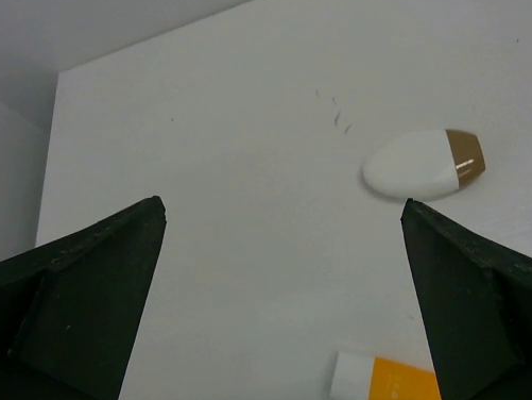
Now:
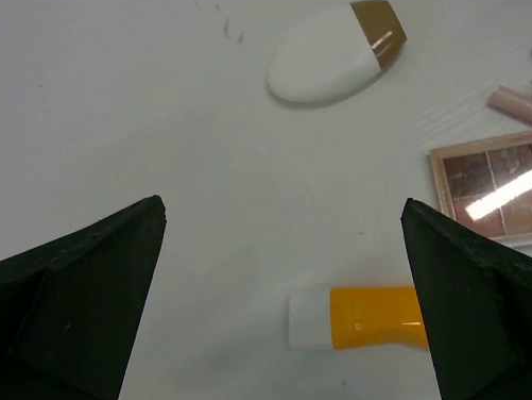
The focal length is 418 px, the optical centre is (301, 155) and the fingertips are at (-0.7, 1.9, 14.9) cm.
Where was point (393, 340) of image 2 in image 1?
out of view
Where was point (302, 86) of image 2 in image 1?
[390, 182]
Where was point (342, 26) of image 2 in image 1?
[434, 144]
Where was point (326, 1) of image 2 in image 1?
[424, 121]
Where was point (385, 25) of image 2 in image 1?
[470, 153]
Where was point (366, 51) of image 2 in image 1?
[450, 169]
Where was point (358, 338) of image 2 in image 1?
out of view
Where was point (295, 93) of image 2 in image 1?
[384, 186]
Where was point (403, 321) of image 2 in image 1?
out of view
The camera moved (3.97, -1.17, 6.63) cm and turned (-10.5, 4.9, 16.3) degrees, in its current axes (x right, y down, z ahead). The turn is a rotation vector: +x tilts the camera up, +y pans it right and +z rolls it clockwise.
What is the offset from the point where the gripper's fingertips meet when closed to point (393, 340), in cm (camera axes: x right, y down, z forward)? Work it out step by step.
Match in image 1: out of view, so can't triangulate
Depth by eye ≈ 24.5 cm
Right of the camera = (x - centre x) × depth / focal length = (393 - 301) × 24.5 / 418 = 5.4 cm
Down from the camera = (y - centre y) × depth / focal length = (340 - 155) × 24.5 / 418 = 10.8 cm
From the fingertips = (right, down, depth) - fingertips = (5.4, 10.8, 24.5) - (-0.7, 1.9, 14.9) = (6.1, 8.9, 9.6) cm
Between the fingers? no
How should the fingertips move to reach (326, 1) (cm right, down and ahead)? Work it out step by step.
Match in image 1: (424, 121)
Lens distortion: small
Without the rotation = (424, 121) rotated by (10.5, -4.9, -16.3) degrees = (365, 15)
Shift in x = 365 - 326 = 39 px
Pixels from centre = 365 - 301 = 64 px
Depth = (focal length × move right - pixels from centre × move ahead) / shift = (418 × 3.97 - 64 × 6.63) / 39 = (1659.46 - 424.32) / 39 = 1235.14 / 39 = 31.7 cm
Right of the camera = (x - centre x) × depth / focal length = (326 - 301) × 31.7 / 418 = 1.9 cm
Down from the camera = (y - centre y) × depth / focal length = (1 - 155) × 31.7 / 418 = -11.7 cm
From the fingertips = (right, down, depth) - fingertips = (1.9, -11.7, 31.7) - (-0.7, 1.9, 14.9) = (2.6, -13.6, 16.8) cm
Between the fingers? no
